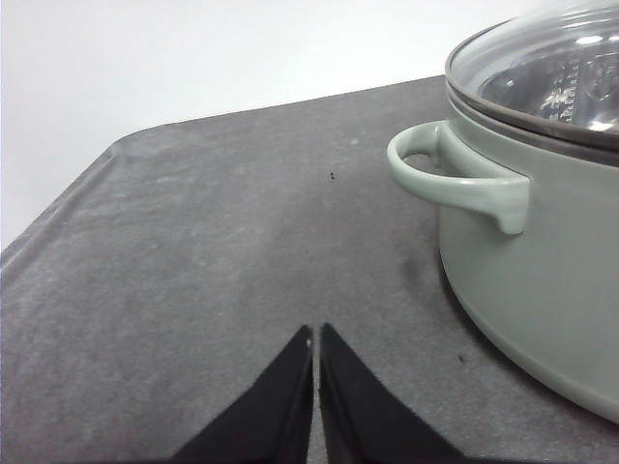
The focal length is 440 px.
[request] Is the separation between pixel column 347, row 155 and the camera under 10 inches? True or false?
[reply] False
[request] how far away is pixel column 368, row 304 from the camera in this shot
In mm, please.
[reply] 305
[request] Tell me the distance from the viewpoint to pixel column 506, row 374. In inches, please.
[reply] 9.5
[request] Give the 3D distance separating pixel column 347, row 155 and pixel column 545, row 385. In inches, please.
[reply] 13.7
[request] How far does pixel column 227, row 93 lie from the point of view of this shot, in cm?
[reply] 72.2
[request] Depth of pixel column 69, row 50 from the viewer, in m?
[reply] 0.684
